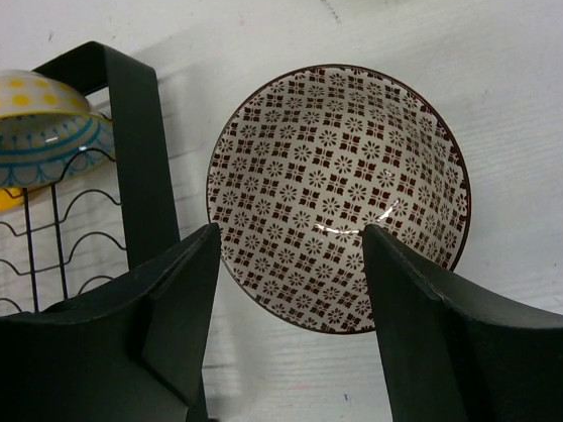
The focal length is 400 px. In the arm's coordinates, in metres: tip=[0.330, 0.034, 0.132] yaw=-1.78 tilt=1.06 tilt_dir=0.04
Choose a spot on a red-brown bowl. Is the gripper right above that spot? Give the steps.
Red-brown bowl: pixel (337, 200)
Spot straight below the gripper: (344, 235)
Gap right in the image ≈ -0.002 m
Gap up in the image ≈ 0.019 m
Image right, in the arm's axes = (cos(yaw), sin(yaw)) = (cos(-1.78), sin(-1.78)) = (-0.208, -0.978)
Image up, in the arm's axes = (-sin(yaw), cos(yaw)) = (0.978, -0.208)
Move = gap right × image right + gap up × image up = -0.002 × (-0.208, -0.978) + 0.019 × (0.978, -0.208) = (0.019, -0.002) m
Target = tip + move = (0.330, 0.034) + (0.019, -0.002) = (0.349, 0.032) m
Distance to move = √(0.019² + (-0.002)²) = 0.019 m
Lined up (within 0.02 m)? 0.019 < 0.02, so yes
